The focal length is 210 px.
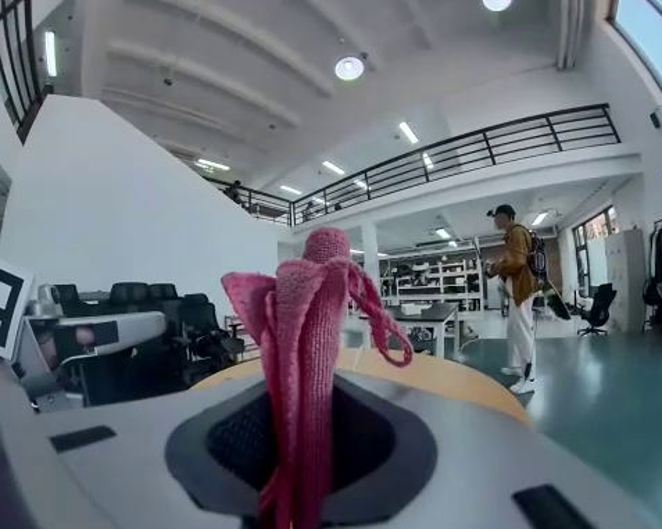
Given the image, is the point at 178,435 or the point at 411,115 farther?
the point at 411,115

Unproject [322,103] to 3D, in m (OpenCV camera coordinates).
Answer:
(-0.127, -3.924, 4.406)

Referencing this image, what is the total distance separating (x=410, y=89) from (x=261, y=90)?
10.556 feet

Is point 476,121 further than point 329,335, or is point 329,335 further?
point 476,121

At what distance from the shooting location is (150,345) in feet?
3.935

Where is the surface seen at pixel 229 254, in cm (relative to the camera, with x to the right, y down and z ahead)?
(-140.3, -13.4, 272.6)

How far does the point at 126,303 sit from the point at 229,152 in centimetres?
535.1

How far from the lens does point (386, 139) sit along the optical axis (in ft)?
14.731

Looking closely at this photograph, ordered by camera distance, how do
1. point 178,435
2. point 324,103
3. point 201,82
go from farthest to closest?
1. point 324,103
2. point 201,82
3. point 178,435

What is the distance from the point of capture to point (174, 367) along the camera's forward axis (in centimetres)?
131.3

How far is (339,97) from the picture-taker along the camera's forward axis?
418.6 centimetres

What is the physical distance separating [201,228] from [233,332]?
1394 mm

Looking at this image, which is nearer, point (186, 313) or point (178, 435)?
point (178, 435)

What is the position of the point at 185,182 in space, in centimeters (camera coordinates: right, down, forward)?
(-183.8, -105.4, 221.9)

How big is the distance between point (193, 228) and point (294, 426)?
281.6 centimetres

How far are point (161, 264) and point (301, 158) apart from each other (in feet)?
14.006

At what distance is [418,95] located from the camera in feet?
11.189

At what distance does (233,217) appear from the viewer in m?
2.852

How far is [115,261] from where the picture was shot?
140.9 cm

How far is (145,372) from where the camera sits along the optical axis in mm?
1098

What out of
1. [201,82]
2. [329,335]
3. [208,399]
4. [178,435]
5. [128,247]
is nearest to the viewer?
[178,435]

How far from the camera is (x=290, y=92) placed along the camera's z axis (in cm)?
402.7

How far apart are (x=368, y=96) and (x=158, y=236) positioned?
15.663ft
